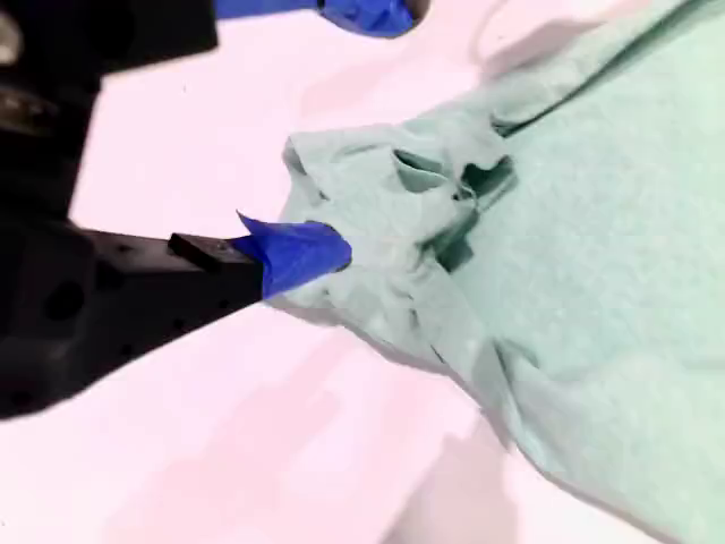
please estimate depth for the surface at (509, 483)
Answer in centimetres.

It's about 15.4 centimetres away.

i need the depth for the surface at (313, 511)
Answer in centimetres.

Its depth is about 19.2 centimetres.

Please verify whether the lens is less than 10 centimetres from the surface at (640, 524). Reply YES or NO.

NO

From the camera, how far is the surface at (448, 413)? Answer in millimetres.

Roughly 172 millimetres from the viewpoint.

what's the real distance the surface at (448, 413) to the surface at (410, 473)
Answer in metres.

Around 0.027 metres.

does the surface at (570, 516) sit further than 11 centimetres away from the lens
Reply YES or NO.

YES

